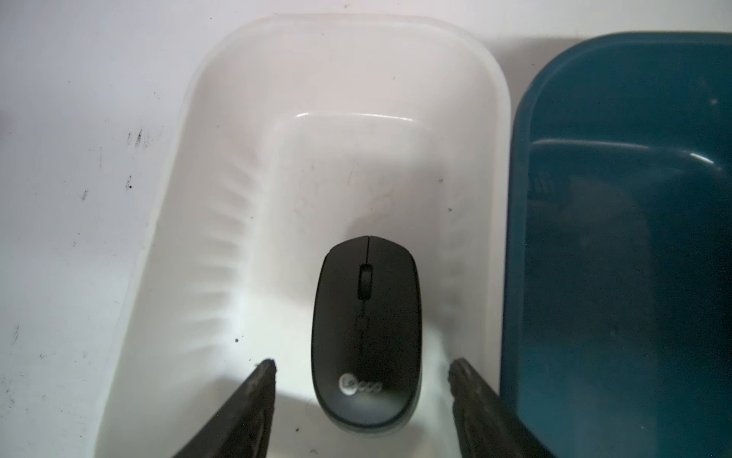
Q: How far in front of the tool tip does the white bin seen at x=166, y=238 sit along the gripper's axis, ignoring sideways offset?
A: 4.8 cm
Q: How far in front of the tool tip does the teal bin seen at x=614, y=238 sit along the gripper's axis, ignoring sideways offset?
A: 7.4 cm
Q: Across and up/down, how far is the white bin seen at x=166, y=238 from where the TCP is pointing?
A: Left by 9.9 cm; up by 2.6 cm
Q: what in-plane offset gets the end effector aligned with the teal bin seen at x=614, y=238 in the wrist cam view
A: Right by 15.0 cm; up by 1.3 cm
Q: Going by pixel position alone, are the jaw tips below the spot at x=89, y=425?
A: No
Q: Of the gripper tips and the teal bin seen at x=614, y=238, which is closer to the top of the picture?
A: The teal bin seen at x=614, y=238
